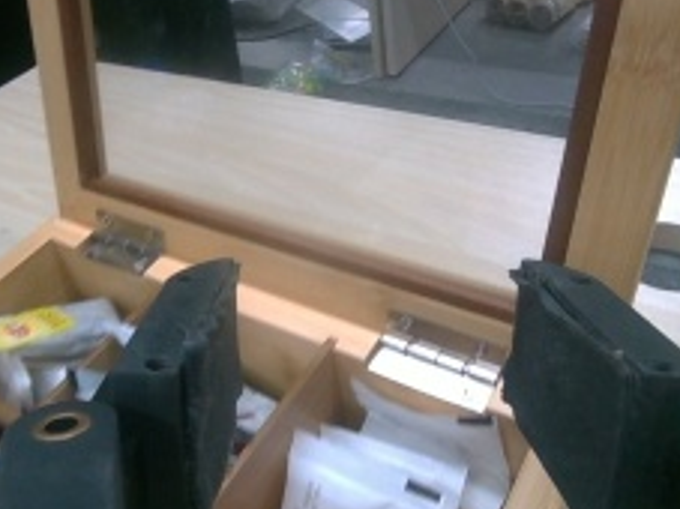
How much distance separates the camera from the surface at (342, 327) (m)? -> 0.212 meters
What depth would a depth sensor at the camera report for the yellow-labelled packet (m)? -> 0.233 meters
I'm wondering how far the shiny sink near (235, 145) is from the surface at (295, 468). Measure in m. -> I can't see the shiny sink here.
